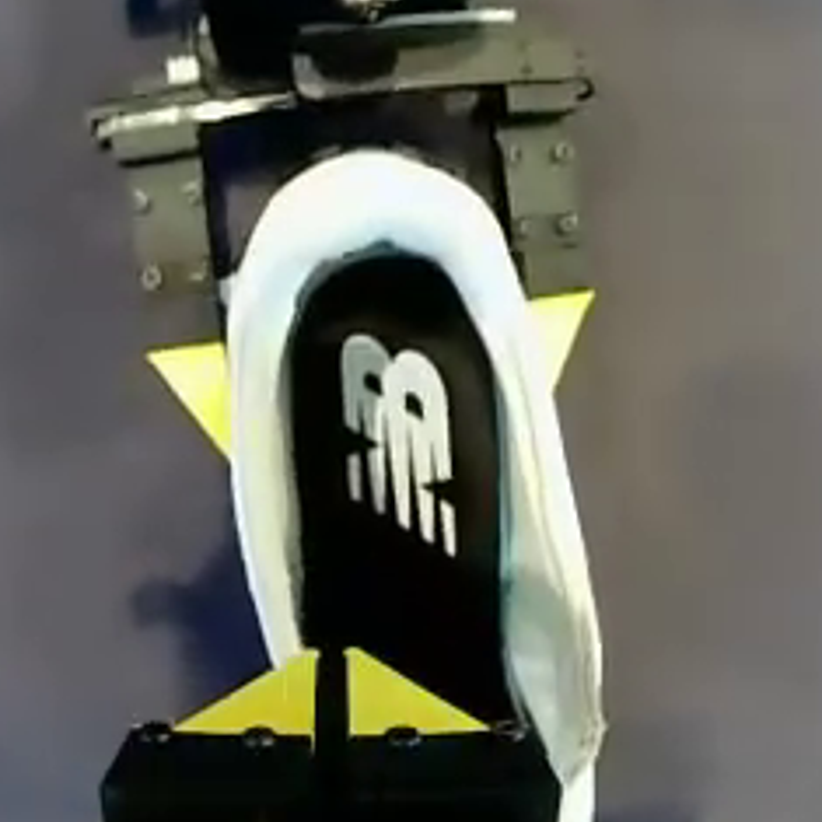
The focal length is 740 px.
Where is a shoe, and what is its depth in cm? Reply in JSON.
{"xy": [407, 522], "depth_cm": 19.6}
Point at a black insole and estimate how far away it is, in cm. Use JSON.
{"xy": [393, 383], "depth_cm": 19.5}
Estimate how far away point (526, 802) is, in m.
0.074
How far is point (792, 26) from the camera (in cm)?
23.9
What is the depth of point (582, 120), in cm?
23.9
